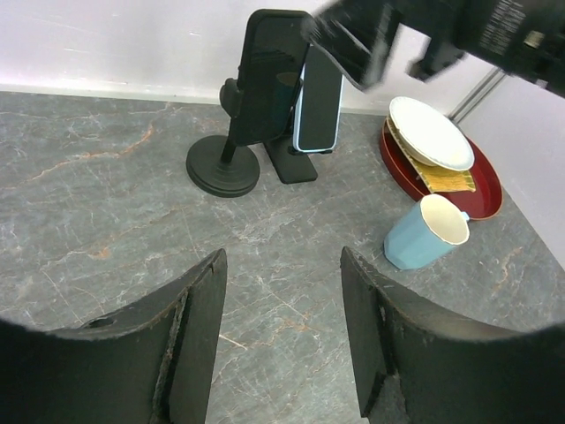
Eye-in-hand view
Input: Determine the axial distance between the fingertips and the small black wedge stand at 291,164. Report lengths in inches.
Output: 13.8 inches.
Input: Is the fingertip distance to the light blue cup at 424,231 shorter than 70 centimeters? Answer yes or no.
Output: Yes.
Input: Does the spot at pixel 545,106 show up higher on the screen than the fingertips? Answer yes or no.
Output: Yes.
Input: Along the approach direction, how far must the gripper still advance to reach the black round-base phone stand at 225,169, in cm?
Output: 29.6 centimeters.
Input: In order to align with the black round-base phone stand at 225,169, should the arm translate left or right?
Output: Left.
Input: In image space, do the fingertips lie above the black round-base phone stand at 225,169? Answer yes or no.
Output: No.
